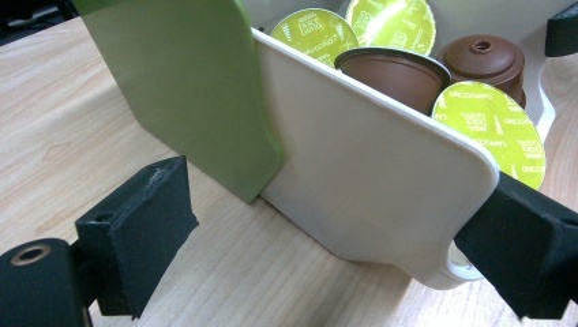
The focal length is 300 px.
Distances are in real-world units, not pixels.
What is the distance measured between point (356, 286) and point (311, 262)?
1.05 inches

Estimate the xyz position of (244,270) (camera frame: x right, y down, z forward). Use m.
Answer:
(-0.024, 0.058, 0.161)

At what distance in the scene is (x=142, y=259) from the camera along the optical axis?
0.230ft

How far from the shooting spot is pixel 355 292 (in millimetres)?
154

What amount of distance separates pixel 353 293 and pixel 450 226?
87 millimetres

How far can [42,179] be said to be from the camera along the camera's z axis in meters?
0.20

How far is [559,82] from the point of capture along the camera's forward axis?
0.26 meters

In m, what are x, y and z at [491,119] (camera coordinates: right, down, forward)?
(0.078, -0.017, 0.113)

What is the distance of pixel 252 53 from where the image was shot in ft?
0.29

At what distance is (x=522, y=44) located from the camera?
15.3 cm

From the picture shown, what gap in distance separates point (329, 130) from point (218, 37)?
4.9 cm

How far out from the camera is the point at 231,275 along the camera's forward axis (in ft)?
0.52

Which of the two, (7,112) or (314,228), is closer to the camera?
(314,228)

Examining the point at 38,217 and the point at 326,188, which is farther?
the point at 38,217

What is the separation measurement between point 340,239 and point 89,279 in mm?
105

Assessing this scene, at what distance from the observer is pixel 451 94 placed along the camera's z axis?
0.12m

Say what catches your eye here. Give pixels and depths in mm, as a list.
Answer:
- green sleeve (184, 82): 135 mm
- white tray wall (368, 170): 90 mm

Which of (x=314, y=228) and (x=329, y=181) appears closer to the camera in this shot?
(x=329, y=181)
